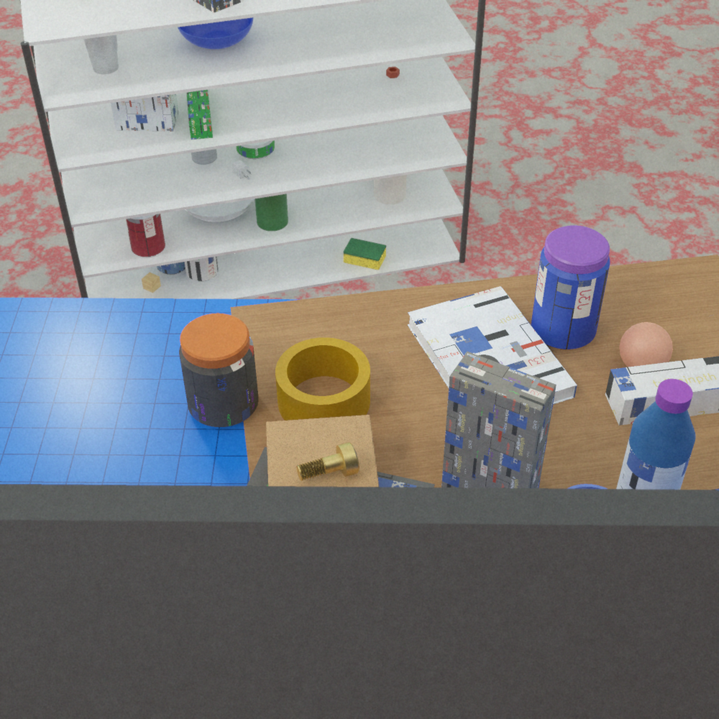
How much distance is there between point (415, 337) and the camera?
1.275 m

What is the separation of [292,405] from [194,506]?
0.664m

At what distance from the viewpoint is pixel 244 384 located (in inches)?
45.05

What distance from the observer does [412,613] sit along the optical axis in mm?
530

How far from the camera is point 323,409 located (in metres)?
1.141

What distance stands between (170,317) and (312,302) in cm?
16.8

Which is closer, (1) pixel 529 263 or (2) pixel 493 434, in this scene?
(2) pixel 493 434

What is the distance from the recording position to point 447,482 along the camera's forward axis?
1068 mm

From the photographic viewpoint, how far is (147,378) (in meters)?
1.232

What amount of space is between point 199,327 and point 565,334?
0.405 m

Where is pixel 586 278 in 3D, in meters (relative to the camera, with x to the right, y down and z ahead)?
(0.241, -0.086, 1.182)

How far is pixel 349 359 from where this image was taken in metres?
1.195

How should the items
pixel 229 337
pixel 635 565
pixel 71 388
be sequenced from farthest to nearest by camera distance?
1. pixel 71 388
2. pixel 229 337
3. pixel 635 565

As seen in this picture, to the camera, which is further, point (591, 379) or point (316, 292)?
point (316, 292)

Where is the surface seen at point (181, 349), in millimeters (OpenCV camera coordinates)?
(-181, -10, 1128)

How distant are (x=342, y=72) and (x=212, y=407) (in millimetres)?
1446

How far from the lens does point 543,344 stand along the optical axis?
1237mm

